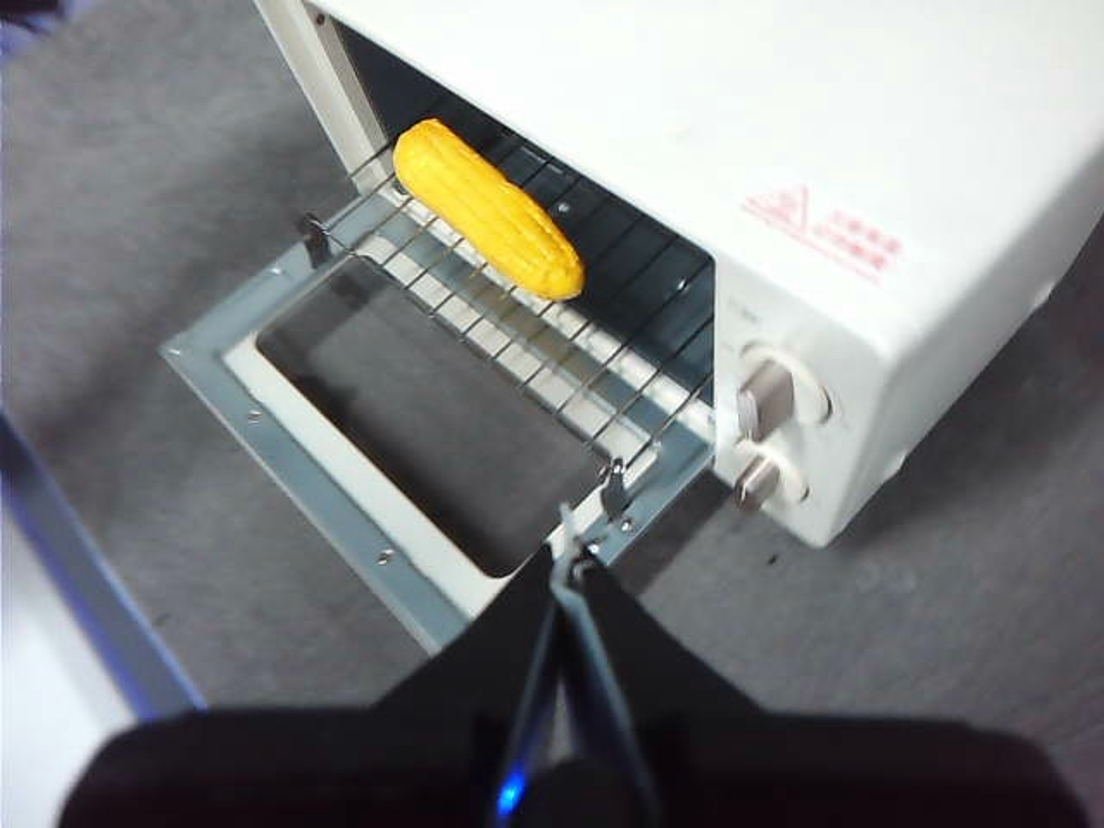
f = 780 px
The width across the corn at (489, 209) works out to 3.7 cm.
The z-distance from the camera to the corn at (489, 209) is 36.9 cm.
